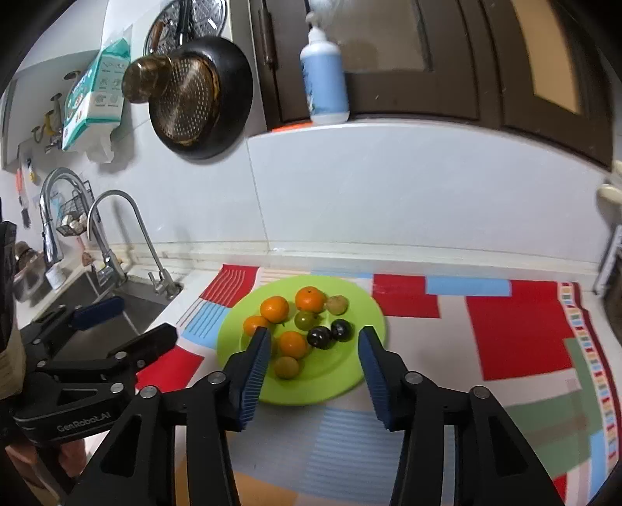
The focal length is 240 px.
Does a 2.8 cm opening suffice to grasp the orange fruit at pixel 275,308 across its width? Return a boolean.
False
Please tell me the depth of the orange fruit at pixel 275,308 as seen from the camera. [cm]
30.8
